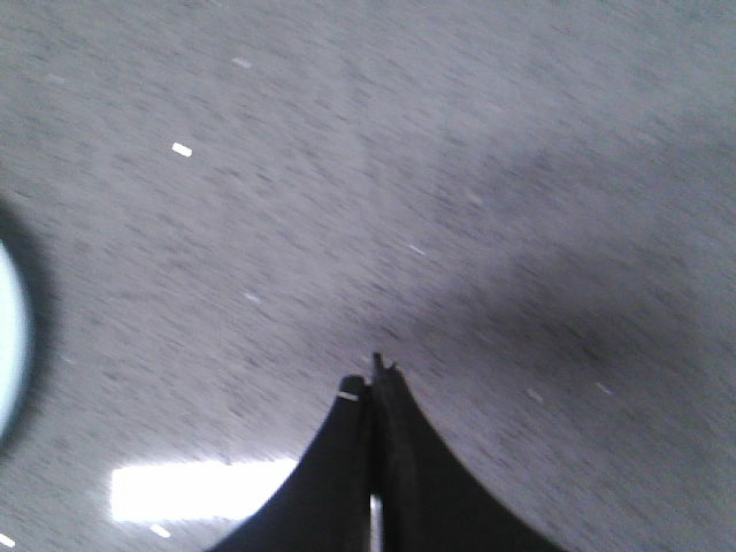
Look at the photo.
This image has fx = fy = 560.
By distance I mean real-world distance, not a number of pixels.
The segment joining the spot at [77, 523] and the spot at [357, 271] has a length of 17.8 cm.
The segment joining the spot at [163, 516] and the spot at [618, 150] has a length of 28.0 cm.
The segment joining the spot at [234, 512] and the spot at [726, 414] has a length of 23.0 cm.
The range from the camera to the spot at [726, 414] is 25.9 cm.
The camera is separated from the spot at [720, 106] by 28.1 cm.
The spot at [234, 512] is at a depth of 26.6 cm.
